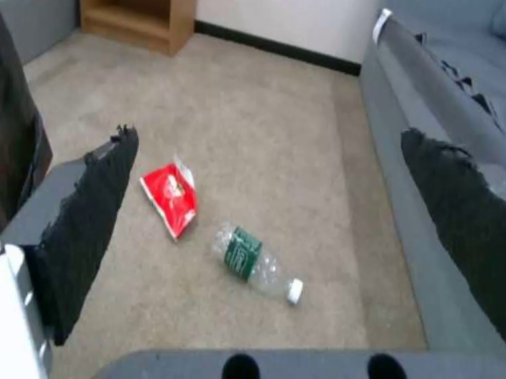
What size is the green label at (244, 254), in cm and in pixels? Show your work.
Physical size ≈ 5.5 cm
Opposite edges: (227, 247), (256, 260)
Apparent size = √((256 - 227)² + (260 - 247)²) = 32 px
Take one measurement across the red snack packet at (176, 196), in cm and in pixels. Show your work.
Physical size ≈ 8.9 cm
Opposite edges: (156, 209), (194, 186)
Apparent size = √((194 - 156)² + (209 - 186)²) = 44 px
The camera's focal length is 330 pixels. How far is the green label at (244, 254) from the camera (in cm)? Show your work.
Depth = focal length × physical size / apparent size = 330 × 5.5 / 32 = 56.7 cm
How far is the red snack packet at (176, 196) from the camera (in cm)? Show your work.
Depth = focal length × physical size / apparent size = 330 × 8.9 / 44 = 66.8 cm
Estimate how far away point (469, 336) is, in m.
0.469
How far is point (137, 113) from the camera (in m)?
0.972
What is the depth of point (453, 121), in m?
0.598
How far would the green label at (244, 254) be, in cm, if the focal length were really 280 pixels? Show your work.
Depth = focal length × physical size / apparent size = 280 × 5.5 / 32 = 48.1 cm
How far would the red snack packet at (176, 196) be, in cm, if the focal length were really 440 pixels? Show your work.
Depth = focal length × physical size / apparent size = 440 × 8.9 / 44 = 89.0 cm
